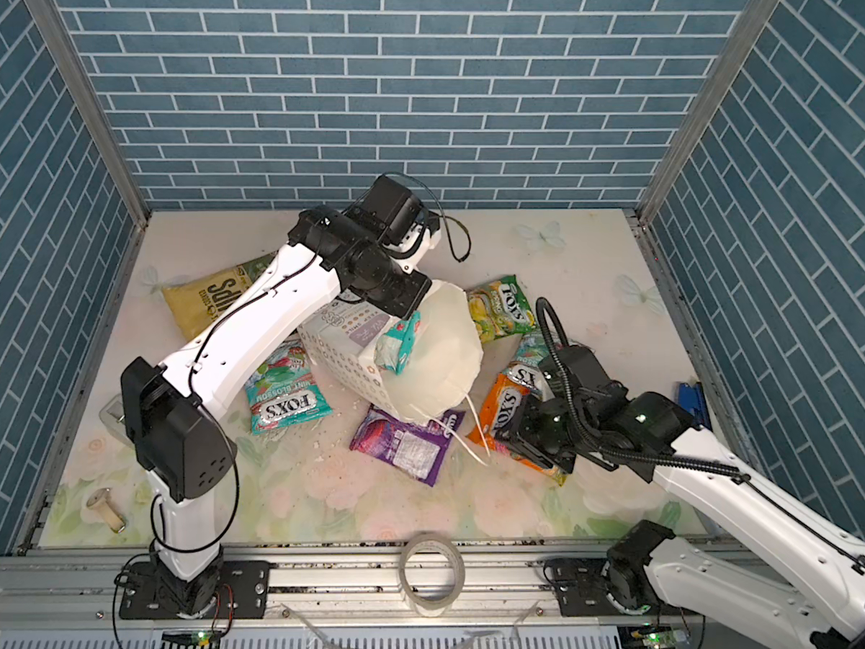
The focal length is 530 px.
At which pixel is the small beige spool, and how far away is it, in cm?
(101, 500), 81.2 cm
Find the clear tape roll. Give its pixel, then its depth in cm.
(430, 603), 70.8 cm
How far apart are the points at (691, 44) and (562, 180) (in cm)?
35.4
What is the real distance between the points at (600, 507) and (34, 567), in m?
0.861
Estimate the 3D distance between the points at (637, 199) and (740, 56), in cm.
37.7
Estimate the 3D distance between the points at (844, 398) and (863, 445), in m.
0.063
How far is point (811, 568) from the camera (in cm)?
43.8
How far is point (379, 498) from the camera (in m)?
0.833
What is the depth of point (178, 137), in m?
1.117
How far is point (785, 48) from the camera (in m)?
0.860
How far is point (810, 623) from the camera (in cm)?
48.5
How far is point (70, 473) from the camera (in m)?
0.863
